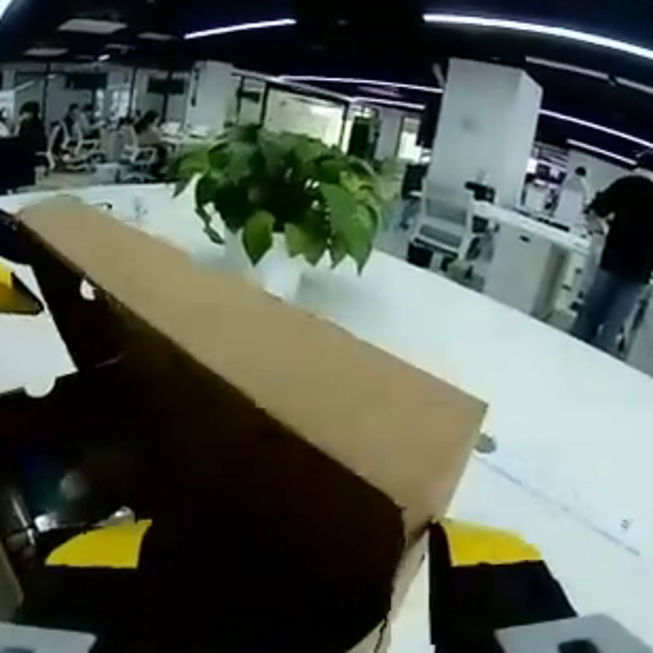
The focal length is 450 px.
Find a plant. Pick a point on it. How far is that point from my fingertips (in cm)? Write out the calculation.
Where the fingertips would meet: pixel (328, 514), depth: about 12.8 cm
Plant: pixel (273, 182), depth: about 64.0 cm
Ahead = object depth - fingertip depth = 64.0 - 12.8 = 51.2 cm
Right of the fingertips: about -3.7 cm
Down from the fingertips: about -28.0 cm
Distance = sqrt(ahead^2 + right^2 + down^2) = sqrt(51.2^2 + (-3.7)^2 + (-28.0)^2) = 58.5 cm
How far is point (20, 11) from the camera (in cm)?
393.0
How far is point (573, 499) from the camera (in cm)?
40.2
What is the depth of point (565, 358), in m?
0.759
